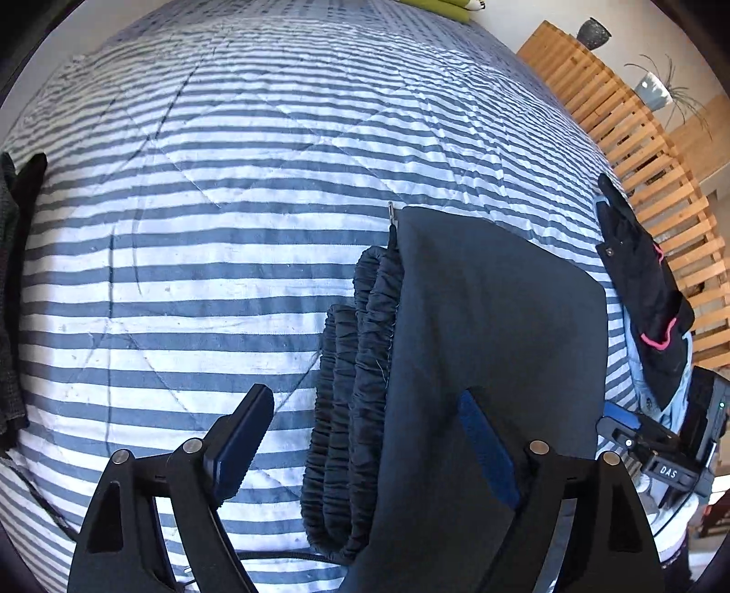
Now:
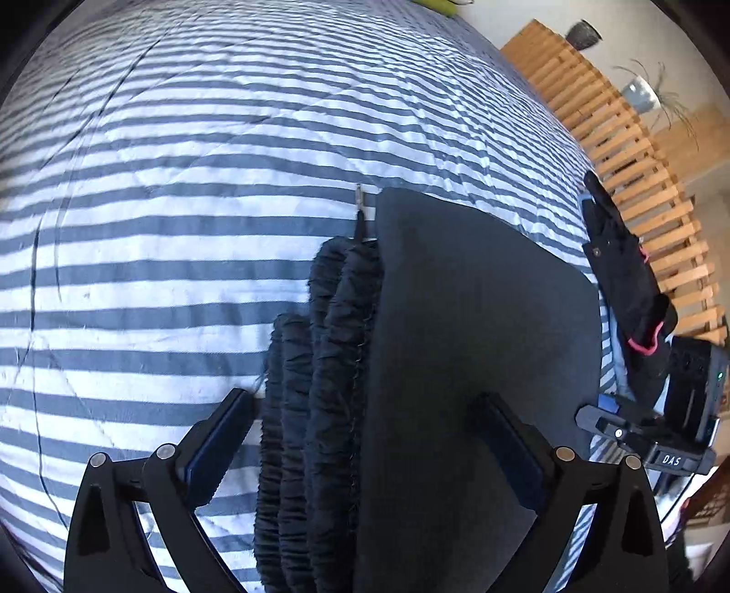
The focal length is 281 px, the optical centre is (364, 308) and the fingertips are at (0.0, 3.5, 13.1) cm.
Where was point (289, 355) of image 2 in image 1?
[340, 333]
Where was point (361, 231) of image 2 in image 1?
[393, 241]
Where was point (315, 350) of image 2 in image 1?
[359, 329]
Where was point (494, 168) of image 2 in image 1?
[508, 179]
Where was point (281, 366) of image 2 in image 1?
[334, 342]
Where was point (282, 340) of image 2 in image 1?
[335, 323]
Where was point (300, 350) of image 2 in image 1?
[349, 329]
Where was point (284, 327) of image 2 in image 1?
[336, 313]
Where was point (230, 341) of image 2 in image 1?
[293, 325]
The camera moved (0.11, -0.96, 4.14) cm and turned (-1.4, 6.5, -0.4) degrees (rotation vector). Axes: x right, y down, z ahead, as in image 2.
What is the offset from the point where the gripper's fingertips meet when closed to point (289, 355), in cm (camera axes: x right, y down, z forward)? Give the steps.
In image 1: (340, 333)
Lens distortion: small
Corrected for the turn = (340, 333) rotated by (1.4, -6.5, 0.4) degrees = (307, 326)
Disparity in y = 326 − 355 = -29 px
Pixels from centre = 326 − 308 = 18 px
Depth = (focal length × move down − pixels from centre × move ahead) / disparity = (281 × (-0.96) − 18 × 4.14) / (-29) = (-269.76 − 74.52) / (-29) = -344.28 / (-29) = 11.9 cm
Right of the camera = (x − centre x) × depth / focal length = (289 − 364) × 11.9 / 281 = -3.2 cm
Down from the camera = (y − centre y) × depth / focal length = (355 − 308) × 11.9 / 281 = 2.0 cm
Offset = (right, down, depth) − fingertips = (-3.2, 2.0, 11.9) − (0.0, 3.5, 13.1) = (-3.2, -1.5, -1.2) cm
Would the fingertips close on that exact spot? maybe
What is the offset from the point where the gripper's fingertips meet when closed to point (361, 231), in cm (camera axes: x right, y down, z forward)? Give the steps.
In image 1: (393, 241)
Lens distortion: small
Corrected for the turn = (393, 241) rotated by (1.4, -6.5, 0.4) degrees = (362, 234)
Disparity in y = 234 − 231 = 3 px, too small to triangulate
Depth by eye ≈ 16.2 cm
Right of the camera = (x − centre x) × depth / focal length = (361 − 364) × 16.2 / 281 = -0.2 cm
Down from the camera = (y − centre y) × depth / focal length = (231 − 308) × 16.2 / 281 = -4.4 cm
Offset = (right, down, depth) − fingertips = (-0.2, -4.4, 16.2) − (0.0, 3.5, 13.1) = (-0.2, -7.9, 3.1) cm
Would the fingertips close on that exact spot? no
